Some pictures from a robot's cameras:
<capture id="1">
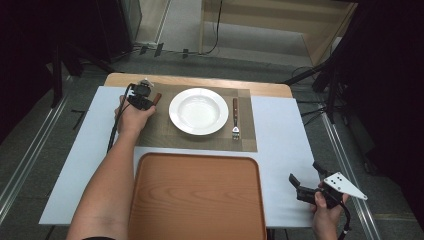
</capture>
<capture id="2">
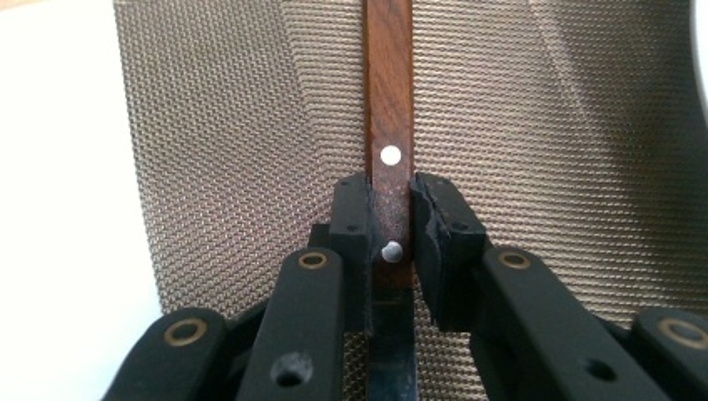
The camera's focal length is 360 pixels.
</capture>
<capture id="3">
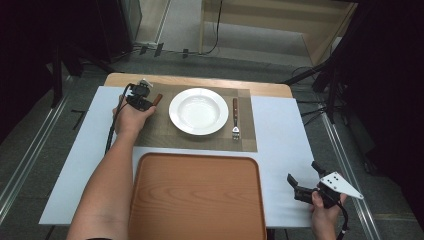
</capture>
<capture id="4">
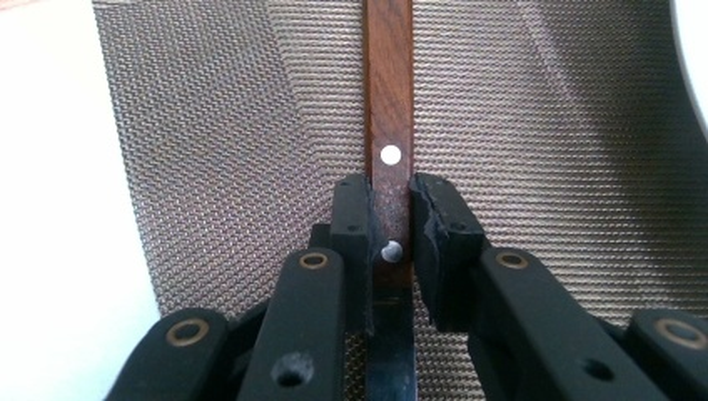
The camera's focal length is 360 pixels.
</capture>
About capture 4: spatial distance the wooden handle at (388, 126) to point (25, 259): 11 centimetres
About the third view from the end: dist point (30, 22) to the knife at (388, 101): 13 centimetres
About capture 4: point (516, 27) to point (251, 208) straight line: 11 centimetres
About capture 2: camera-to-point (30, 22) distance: 12 centimetres
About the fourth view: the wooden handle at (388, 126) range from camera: 10 centimetres
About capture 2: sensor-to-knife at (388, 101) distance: 10 centimetres
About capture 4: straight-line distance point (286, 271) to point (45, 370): 9 centimetres
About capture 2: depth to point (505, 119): 12 centimetres
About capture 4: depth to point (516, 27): 13 centimetres
